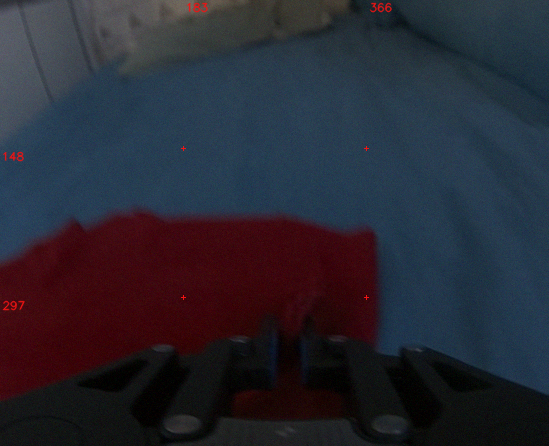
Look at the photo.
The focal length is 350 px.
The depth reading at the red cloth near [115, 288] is 0.194 m.
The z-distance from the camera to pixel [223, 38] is 0.899 m.
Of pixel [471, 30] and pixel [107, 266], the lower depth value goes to pixel [107, 266].
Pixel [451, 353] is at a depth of 0.132 m.
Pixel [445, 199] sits 0.214 m from the camera.
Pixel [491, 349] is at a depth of 0.127 m.
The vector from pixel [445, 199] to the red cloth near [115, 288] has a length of 0.217 m.
